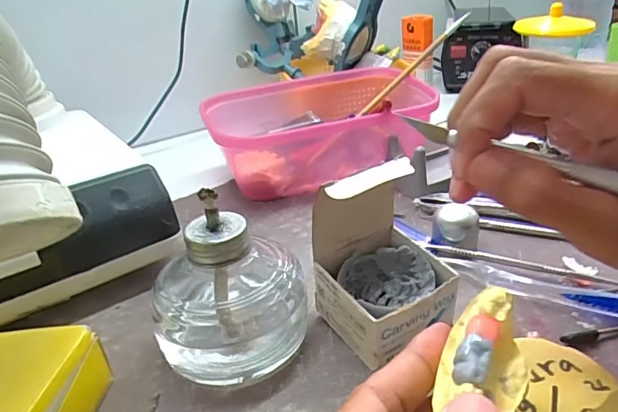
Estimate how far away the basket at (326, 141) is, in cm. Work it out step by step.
Edges: (213, 141), (439, 95)
Physical span ~ 20.8 cm
Span in pixels = sqrt((439 - 213)**2 + (141 - 95)**2) = 231 px
Focal length ~ 470 px
Distance from the camera = focal length * physical span / span in pixels = 470 * 20.8 / 231 = 42.3 cm
